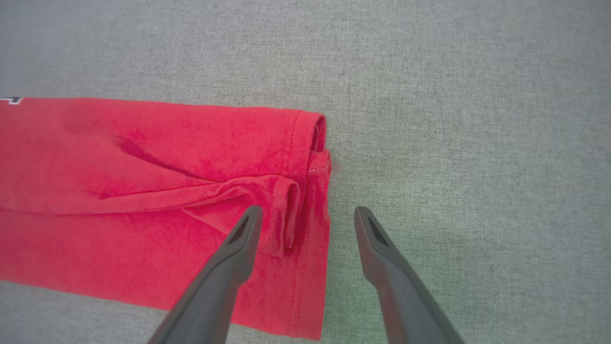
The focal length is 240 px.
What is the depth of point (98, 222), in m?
0.152
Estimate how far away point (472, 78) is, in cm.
15.3
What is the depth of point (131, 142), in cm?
15.1
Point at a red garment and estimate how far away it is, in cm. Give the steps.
Position in the image: (134, 177)
Edges: (157, 307), (168, 103)
Span in pixels = sqrt((168 - 157)^2 + (307 - 103)^2) = 204 px
True span ≈ 12.9 cm
Distance = focal length * true span / span in pixels = 240 * 12.9 / 204 = 15.2 cm
